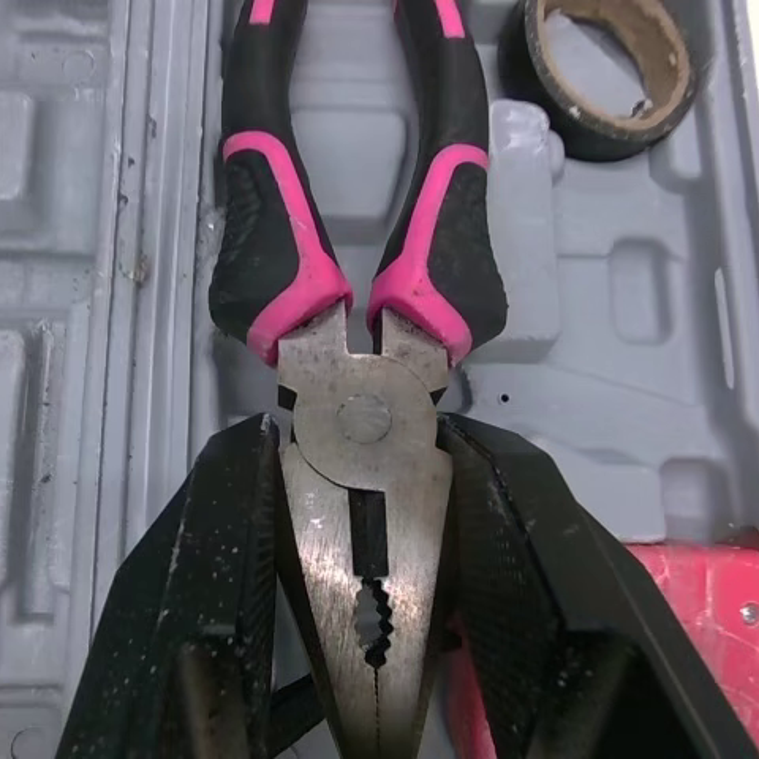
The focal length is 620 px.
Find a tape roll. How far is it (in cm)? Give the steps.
Position in the image: (596, 135)
Opposite edges: (502, 80), (694, 80)
Size in pixels = 694 - 502 = 192 px
Physical size ≈ 4.1 cm
Depth = focal length × physical size / size in pixels = 620 × 4.1 / 192 = 13.2 cm
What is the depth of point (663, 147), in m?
0.133
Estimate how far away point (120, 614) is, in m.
0.061
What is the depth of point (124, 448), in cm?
11.0
